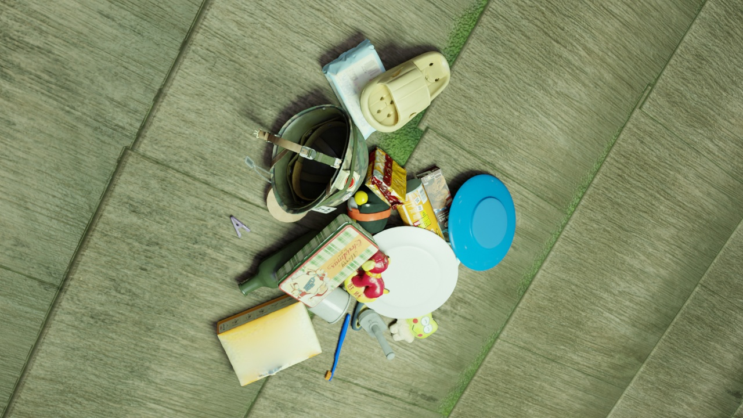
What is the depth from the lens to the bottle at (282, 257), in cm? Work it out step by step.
Opposite edges: (245, 295), (310, 231)
True span across the line of sight ≈ 20.0 cm
Apparent span = √((310 − 245)² + (295 − 231)²) = 91 px
Focal length ≈ 530 px
Distance = focal length × true span / apparent span = 530 × 20.0 / 91 = 116.5 cm
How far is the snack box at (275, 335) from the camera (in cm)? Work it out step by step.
Opposite edges: (226, 355), (311, 321)
True span across the line of sight ≈ 20.5 cm
Apparent span = √((311 − 226)² + (355 − 321)²) = 92 px
Distance = focal length × true span / apparent span = 530 × 20.5 / 92 = 118.1 cm
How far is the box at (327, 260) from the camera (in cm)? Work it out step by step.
Opposite edges: (288, 294), (363, 228)
True span across the line of sight ≈ 20.8 cm
Apparent span = √((363 − 288)² + (294 − 228)²) = 100 px
Distance = focal length × true span / apparent span = 530 × 20.8 / 100 = 110.2 cm
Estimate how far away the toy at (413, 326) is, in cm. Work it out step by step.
Opposite edges: (391, 333), (437, 324)
True span across the line of sight ≈ 11.6 cm
Apparent span = √((437 − 391)² + (333 − 324)²) = 47 px
Distance = focal length × true span / apparent span = 530 × 11.6 / 47 = 130.8 cm
